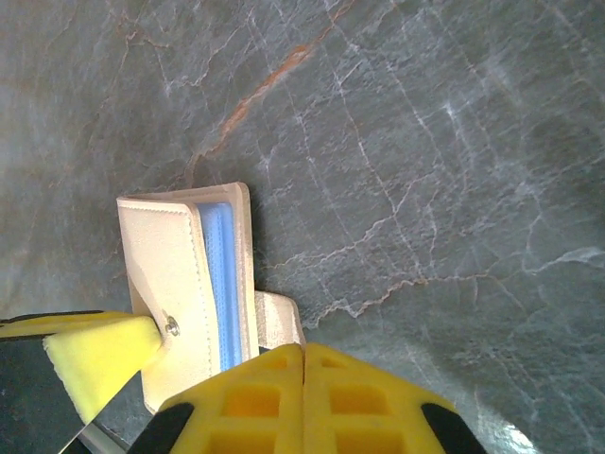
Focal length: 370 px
What distance separates the spot at <120, 26> from the camera (centimeters)?
=> 20.7 centimetres.
So how far away from us is the spot at <400, 250> in this picture (centimeters)?
=> 10.4 centimetres.
What margin of depth does the spot at <146, 141> have over the spot at <318, 126> (centimeters)?
=> 7.4 centimetres.
Can you tell how far the spot at <93, 400> is from the camera (centimeters)?
=> 13.5 centimetres.
please estimate depth for the spot at <484, 101>
[centimeters]
=> 8.8 centimetres.
Camera-to-spot at <428, 148> range (centimeters)?
=> 9.7 centimetres.
Between the spot at <318, 126> and the spot at <400, 250>, what's the distance (centimeters)?
=> 4.8 centimetres.
